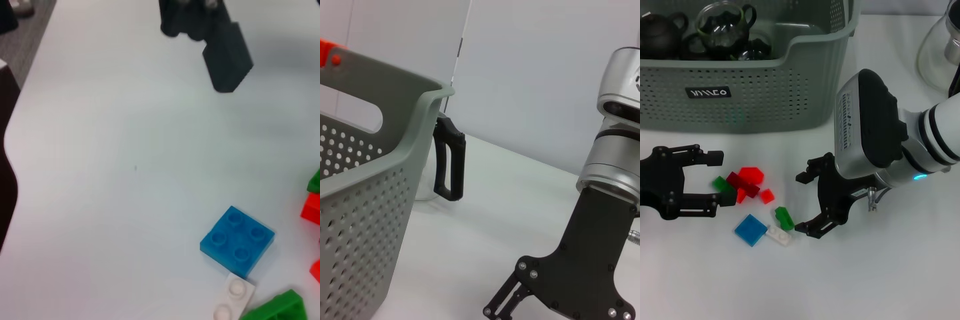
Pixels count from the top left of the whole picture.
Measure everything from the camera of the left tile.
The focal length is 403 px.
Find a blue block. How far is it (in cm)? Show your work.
Location: (236, 240)
Endpoints: (214, 224), (260, 257)
Size in the image = sqrt((260 - 214)**2 + (257 - 224)**2) = 57 px
True size ~ 3.2 cm
Distance = focal length * true size / size in the image = 403 * 3.2 / 57 = 22.6 cm
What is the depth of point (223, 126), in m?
0.294
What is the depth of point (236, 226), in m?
0.235
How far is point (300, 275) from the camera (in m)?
0.228
